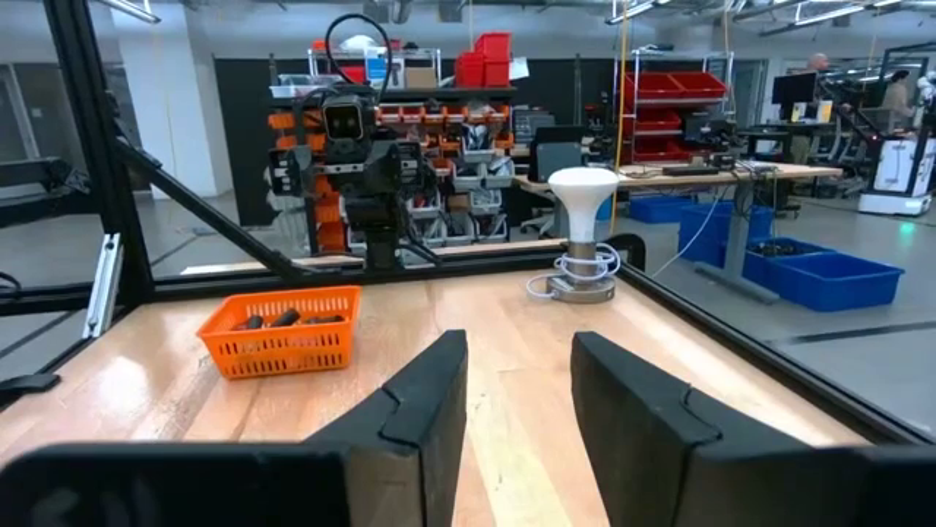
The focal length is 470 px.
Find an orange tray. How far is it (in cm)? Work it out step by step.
Location: (303, 346)
Edges: (202, 339), (354, 326)
Size in pixels = sqrt((354 - 202)**2 + (339 - 326)**2) = 153 px
Actual size ~ 14.1 cm
Distance = focal length * actual size / size in pixels = 470 * 14.1 / 153 = 43.3 cm
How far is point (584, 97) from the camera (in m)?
4.820
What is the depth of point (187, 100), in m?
4.639
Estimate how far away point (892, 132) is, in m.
4.744
